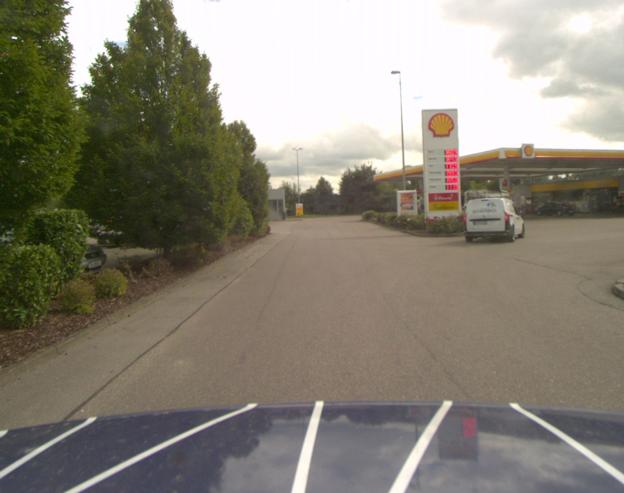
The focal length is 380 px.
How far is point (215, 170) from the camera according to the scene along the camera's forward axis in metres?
8.72

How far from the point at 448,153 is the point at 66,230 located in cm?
1991

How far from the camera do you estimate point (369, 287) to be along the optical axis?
7.89m

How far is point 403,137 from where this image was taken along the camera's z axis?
29077 mm

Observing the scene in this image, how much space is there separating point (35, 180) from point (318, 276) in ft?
21.9

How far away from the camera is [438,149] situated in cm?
2122

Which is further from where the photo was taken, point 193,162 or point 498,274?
point 498,274

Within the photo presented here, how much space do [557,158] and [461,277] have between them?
27.6 m

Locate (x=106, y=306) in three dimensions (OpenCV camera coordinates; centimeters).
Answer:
(-327, 94, 624)

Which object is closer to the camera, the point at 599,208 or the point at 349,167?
the point at 599,208

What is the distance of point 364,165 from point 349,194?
621cm

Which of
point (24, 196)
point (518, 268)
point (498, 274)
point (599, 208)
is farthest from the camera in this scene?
point (599, 208)

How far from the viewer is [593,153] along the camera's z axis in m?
30.7

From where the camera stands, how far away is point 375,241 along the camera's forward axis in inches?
709

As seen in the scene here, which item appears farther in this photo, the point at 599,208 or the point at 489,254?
the point at 599,208

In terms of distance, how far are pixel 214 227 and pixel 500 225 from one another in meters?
10.9

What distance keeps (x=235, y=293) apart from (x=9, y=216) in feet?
14.7

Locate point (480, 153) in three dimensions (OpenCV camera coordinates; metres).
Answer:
(14.07, -7.70, 30.67)

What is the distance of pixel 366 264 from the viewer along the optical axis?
36.8 ft

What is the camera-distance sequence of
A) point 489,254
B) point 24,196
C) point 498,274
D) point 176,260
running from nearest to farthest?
point 24,196 → point 498,274 → point 176,260 → point 489,254

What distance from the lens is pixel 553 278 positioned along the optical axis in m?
8.35

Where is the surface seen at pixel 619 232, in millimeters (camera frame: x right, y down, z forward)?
(15034, -680, 18176)

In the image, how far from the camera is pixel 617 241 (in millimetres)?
14293
